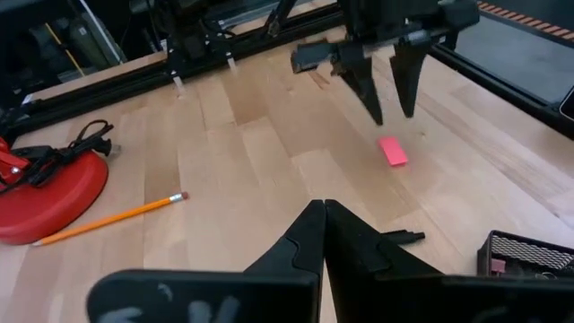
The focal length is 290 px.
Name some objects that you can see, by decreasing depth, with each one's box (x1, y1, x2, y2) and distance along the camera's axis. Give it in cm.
1. orange pencil: [32, 192, 188, 246], 35.0 cm
2. red round base: [0, 152, 108, 244], 34.4 cm
3. pink sticky note: [378, 137, 408, 166], 33.0 cm
4. black mesh tray: [477, 231, 574, 278], 21.8 cm

